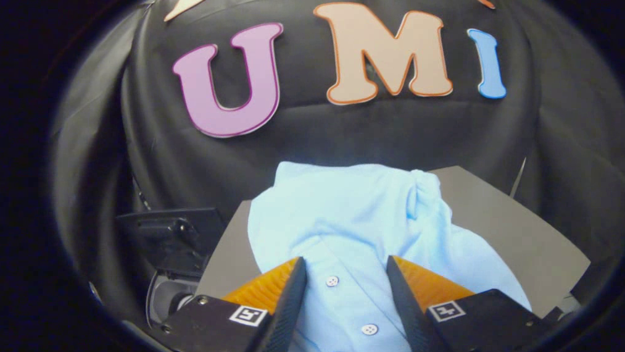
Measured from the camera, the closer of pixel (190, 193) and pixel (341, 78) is pixel (341, 78).
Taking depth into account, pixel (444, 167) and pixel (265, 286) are 21.9 inches apart.
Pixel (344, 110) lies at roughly 16.6 inches from the camera.
